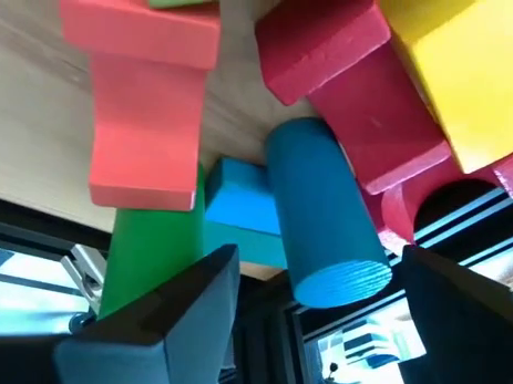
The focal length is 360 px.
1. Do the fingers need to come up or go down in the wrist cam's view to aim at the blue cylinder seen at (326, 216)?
Up.
